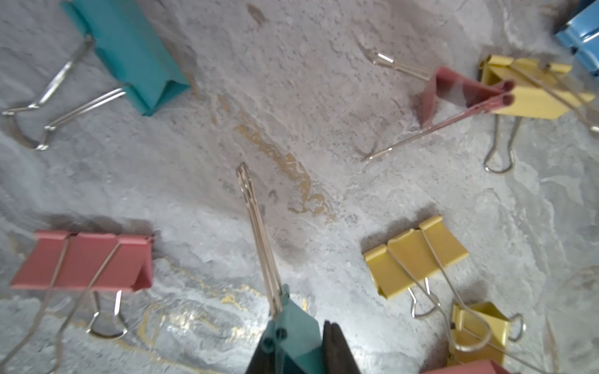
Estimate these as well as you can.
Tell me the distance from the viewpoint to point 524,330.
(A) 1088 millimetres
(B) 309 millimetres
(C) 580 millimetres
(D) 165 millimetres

D

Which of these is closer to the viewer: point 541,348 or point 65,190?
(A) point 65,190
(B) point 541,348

A

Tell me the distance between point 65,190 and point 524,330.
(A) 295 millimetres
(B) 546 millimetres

A

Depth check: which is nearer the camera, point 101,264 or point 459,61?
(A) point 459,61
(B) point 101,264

B

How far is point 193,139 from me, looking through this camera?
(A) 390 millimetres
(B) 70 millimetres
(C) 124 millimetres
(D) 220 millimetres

C

